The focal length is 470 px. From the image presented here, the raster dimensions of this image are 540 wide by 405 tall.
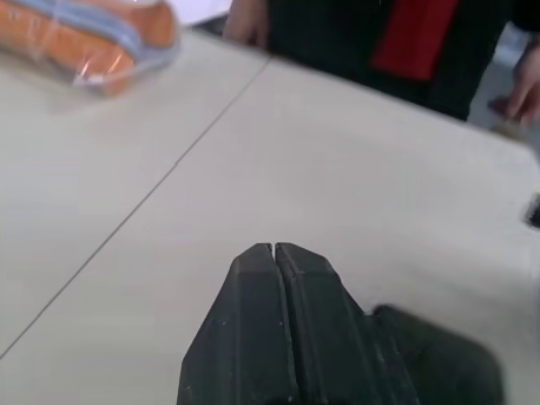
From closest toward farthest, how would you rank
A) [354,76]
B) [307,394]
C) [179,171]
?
[307,394] → [179,171] → [354,76]

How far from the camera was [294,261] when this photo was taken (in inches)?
3.15

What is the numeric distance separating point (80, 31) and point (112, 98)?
0.232ft

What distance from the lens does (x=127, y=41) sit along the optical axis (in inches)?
18.39

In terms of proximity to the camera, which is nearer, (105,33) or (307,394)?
(307,394)

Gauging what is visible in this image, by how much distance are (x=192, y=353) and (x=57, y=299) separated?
224mm

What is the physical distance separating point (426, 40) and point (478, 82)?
12.3 centimetres

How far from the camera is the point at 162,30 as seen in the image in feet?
1.719

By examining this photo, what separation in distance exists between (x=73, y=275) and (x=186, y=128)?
22.1 cm

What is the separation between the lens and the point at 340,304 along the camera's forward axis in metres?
0.071

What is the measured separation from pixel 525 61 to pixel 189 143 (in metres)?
0.689

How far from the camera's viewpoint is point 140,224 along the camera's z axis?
0.328 meters

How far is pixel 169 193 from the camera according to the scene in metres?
0.366

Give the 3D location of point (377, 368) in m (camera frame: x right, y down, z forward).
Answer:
(0.014, 0.022, 0.062)

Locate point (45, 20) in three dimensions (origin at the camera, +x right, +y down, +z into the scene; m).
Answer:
(-0.219, -0.178, 0.441)

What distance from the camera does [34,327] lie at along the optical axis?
0.790 feet

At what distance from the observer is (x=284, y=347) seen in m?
0.063

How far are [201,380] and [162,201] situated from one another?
0.306 metres

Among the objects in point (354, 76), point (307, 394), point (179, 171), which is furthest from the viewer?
point (354, 76)

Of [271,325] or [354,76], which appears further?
[354,76]

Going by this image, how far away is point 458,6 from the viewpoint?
2.535 feet

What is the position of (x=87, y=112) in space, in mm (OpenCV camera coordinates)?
(-173, -85, 431)
